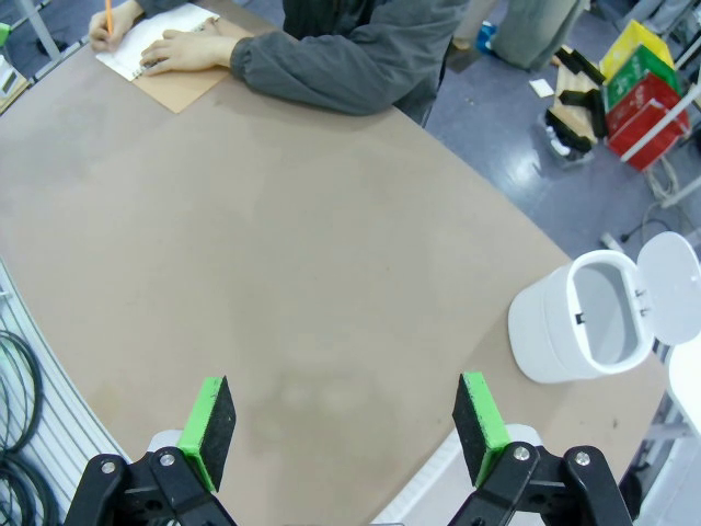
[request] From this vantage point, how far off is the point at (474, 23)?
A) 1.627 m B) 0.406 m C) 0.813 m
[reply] A
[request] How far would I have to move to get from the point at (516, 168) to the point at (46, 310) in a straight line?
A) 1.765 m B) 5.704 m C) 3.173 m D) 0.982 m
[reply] A
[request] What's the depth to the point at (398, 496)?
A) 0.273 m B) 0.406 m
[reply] B
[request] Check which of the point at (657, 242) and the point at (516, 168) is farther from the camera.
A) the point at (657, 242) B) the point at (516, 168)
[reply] B
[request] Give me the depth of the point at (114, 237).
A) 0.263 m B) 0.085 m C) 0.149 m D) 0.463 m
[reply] D
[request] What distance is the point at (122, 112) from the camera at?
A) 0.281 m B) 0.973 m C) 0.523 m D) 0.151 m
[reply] C
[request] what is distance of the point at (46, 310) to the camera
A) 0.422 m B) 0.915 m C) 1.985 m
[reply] A
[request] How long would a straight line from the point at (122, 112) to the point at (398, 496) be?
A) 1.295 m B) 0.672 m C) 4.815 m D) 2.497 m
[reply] B
